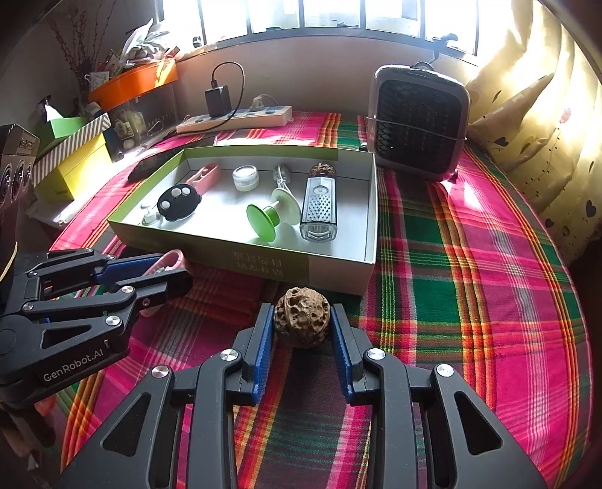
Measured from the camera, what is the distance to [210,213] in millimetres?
215

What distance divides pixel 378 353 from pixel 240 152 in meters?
0.25

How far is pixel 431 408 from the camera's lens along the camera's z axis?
56 mm

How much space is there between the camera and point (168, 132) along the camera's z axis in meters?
0.49

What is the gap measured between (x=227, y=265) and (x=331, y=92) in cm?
50.0

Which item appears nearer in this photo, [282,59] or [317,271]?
[317,271]

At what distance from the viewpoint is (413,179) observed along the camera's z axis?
24.7cm

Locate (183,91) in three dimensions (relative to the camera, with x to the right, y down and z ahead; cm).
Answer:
(-34.6, -48.0, 50.5)

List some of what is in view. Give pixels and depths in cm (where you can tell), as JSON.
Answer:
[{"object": "brown walnut", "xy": [302, 316], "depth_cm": 10.1}, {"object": "dark heater", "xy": [418, 124], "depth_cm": 19.8}, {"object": "orange tray", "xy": [132, 81]}, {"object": "plaid cloth", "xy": [470, 263], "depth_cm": 16.0}, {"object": "power strip", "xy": [237, 119], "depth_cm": 38.8}]

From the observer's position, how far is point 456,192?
0.758 ft

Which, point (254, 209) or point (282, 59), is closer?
point (254, 209)

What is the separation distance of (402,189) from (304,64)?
425 mm

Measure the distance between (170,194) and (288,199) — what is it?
13.0 cm

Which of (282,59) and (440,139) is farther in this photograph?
(282,59)

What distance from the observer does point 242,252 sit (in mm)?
144

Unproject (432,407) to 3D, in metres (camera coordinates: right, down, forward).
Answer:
(0.045, 0.052, 0.055)

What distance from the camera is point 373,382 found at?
68mm

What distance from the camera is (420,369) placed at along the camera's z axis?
71 mm
